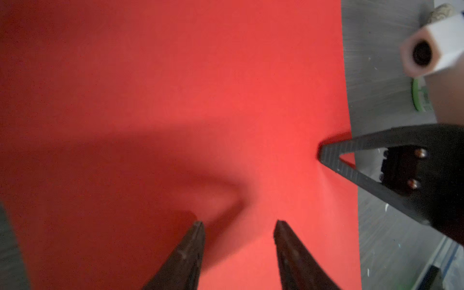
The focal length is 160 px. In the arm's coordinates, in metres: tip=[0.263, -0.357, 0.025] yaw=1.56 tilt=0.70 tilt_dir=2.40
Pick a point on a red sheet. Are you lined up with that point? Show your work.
Red sheet: at (173, 107)
Spot straight below the gripper: (228, 224)
Error right in the picture ~ -0.035 m
Error up in the picture ~ 0.067 m
Picture right, in the arm's axes = (cos(yaw), sin(yaw)) = (cos(1.56), sin(1.56)) = (0.011, 1.000)
Picture up, in the arm's axes = (-sin(yaw), cos(yaw)) = (-1.000, 0.011)
Move = error right * picture right + error up * picture up = -0.035 * (0.011, 1.000) + 0.067 * (-1.000, 0.011) = (-0.067, -0.034) m
Target = tip + move = (0.263, -0.357) + (-0.067, -0.034) = (0.196, -0.391) m
Distance to move = sqrt((-0.067)**2 + (-0.034)**2) = 0.075 m
Lined up (within 0.02 m)? 0.075 >= 0.02, so no
